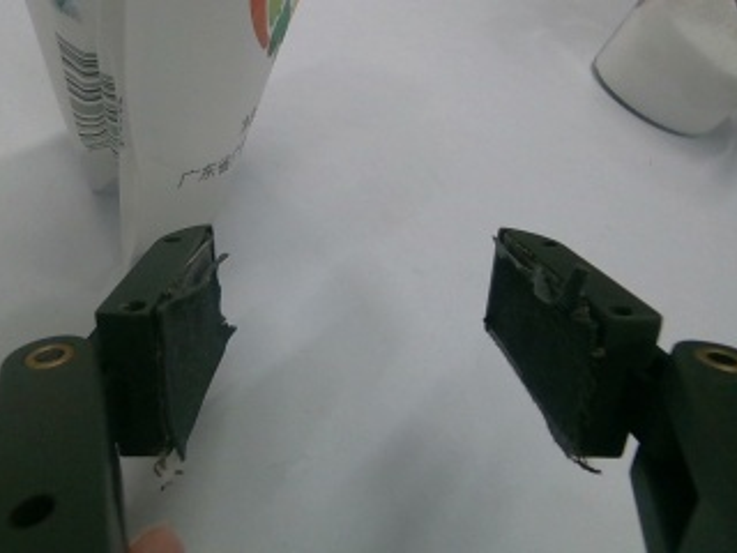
Operator: Which is nearer to the camera, would you say: the point at (86, 51) or the point at (254, 146)?
Options: the point at (86, 51) | the point at (254, 146)
Robot: the point at (86, 51)
Operator: How far does the camera sit from the point at (546, 346)?
Options: 6 in | 9 in | 4 in | 2 in
Robot: 4 in
Operator: So how far away from us is the point at (487, 44) in this picture?
Options: 8 in | 11 in | 5 in
Robot: 11 in
Operator: Check if the point at (457, 510) is closer to camera than the point at (560, 383).
Options: Yes | No
Robot: No
Operator: Estimate depth: the point at (369, 468).
Options: 2 in | 9 in | 5 in
Robot: 5 in
